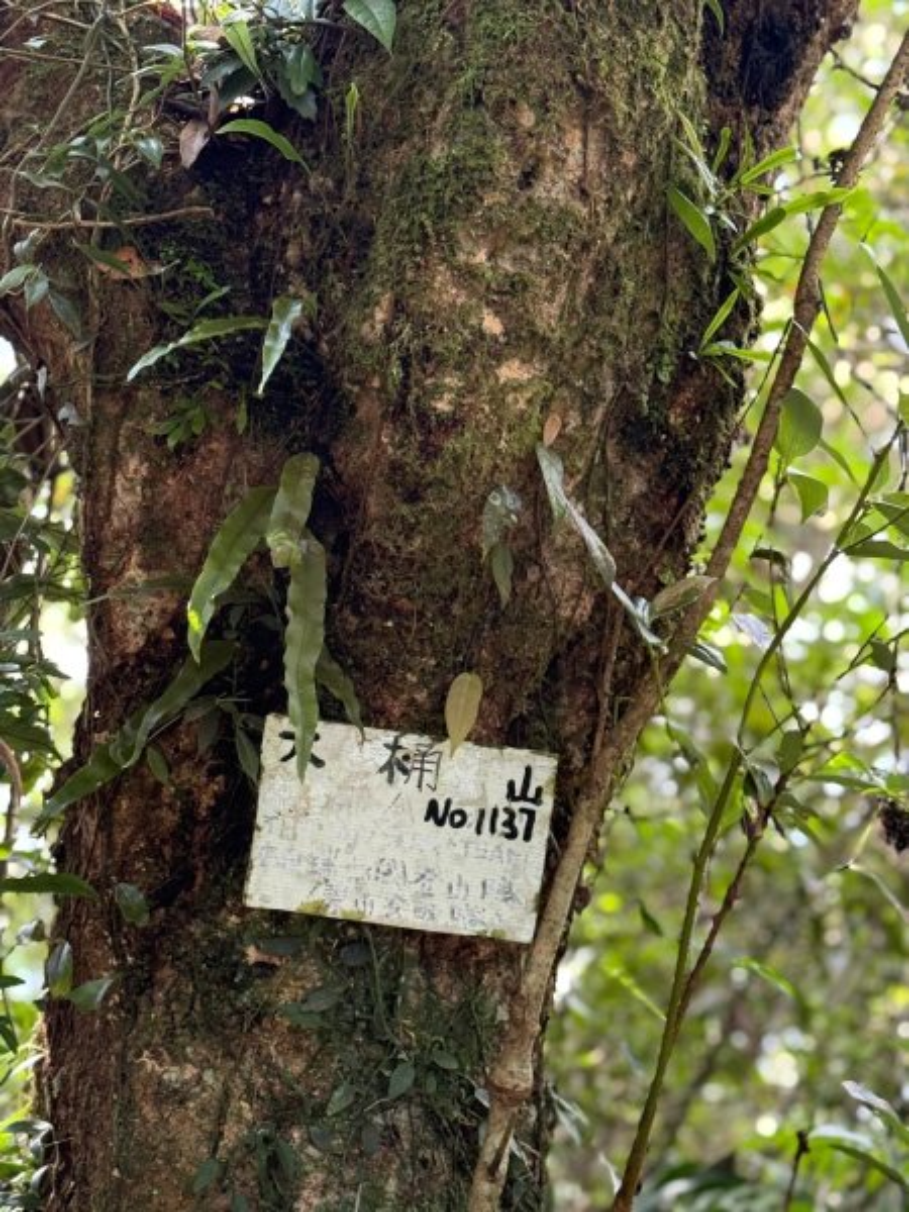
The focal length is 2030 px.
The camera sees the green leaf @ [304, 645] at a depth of one hundred thirty-nine centimetres.
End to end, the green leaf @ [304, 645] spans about seventeen centimetres.
